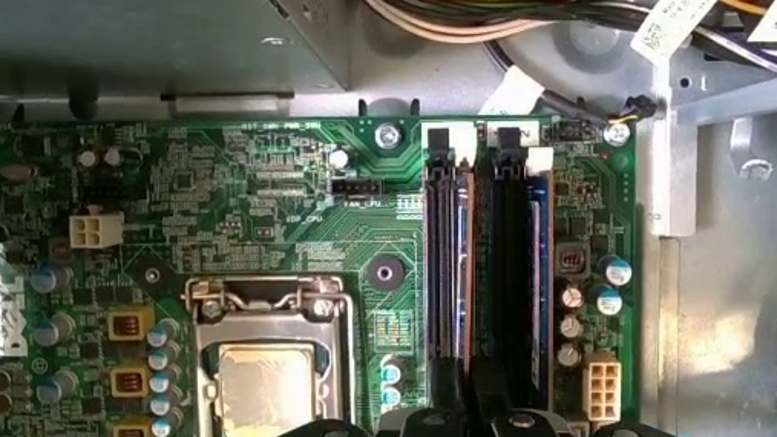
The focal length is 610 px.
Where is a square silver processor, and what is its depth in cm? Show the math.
Location: (267, 400)
Edge pixels: (221, 394), (314, 394)
Size in pixels = 314 - 221 = 93 px
True size: about 3.0 cm
Distance from the camera = focal length * true size / size in pixels = 610 * 3.0 / 93 = 19.7 cm
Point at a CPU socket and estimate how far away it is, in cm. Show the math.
Location: (273, 335)
Edge pixels: (197, 373), (353, 359)
Size in pixels = sqrt((353 - 197)^2 + (373 - 359)^2) = 157 px
True size: about 4.9 cm
Distance from the camera = focal length * true size / size in pixels = 610 * 4.9 / 157 = 19.0 cm
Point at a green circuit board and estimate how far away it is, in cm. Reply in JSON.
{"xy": [215, 200], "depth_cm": 19.2}
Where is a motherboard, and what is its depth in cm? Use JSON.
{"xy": [158, 296], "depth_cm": 19.4}
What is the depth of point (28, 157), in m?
0.191
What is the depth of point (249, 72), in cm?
16.1
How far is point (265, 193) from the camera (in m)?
0.192
